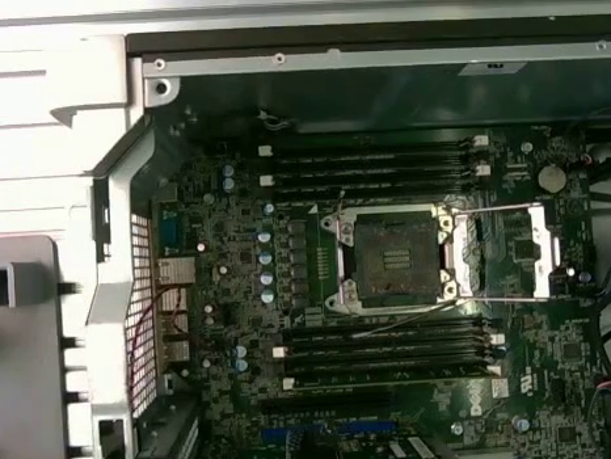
Check whether the distance from the camera to the spot at pixel x=114, y=377 is below 0.4 metres. Return a boolean. -> true
What's the z-distance of the socket at pixel x=395, y=259 from the camera? -> Approximately 0.366 metres.
Give me the depth of the spot at pixel x=345, y=215. -> 0.366 metres or so.
What is the distance between the spot at pixel x=588, y=89 and the spot at pixel x=345, y=215, measured point to point? -> Roughly 0.161 metres in a straight line.
How far from the camera would you say the spot at pixel x=588, y=89 is? -> I'd estimate 0.295 metres.
